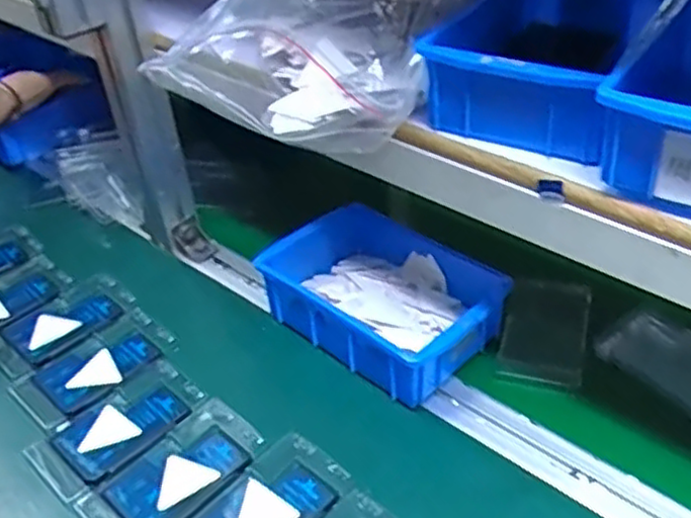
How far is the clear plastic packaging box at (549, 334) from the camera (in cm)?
65.9
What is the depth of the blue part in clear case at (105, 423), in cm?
59.9
